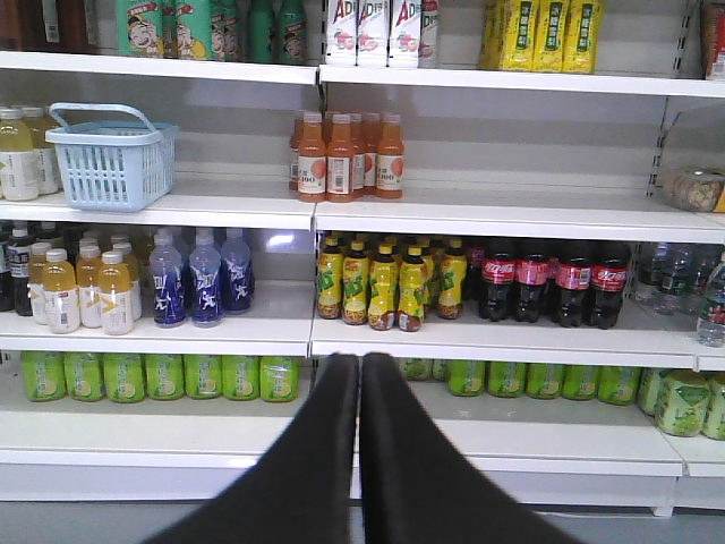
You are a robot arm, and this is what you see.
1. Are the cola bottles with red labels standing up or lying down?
The cola bottles are standing upright on the shelf.
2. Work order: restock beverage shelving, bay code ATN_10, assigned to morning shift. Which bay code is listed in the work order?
The bay code is ATN_10.
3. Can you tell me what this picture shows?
It shows white store shelves stocked with bottled and packaged drinks, along with a small plastic basket, and a dark blurry shape in the foreground.
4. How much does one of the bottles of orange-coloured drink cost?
The photo doesn't show the price.
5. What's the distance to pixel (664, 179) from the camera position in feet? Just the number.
4.9
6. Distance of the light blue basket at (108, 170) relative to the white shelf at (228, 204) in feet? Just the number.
0.8
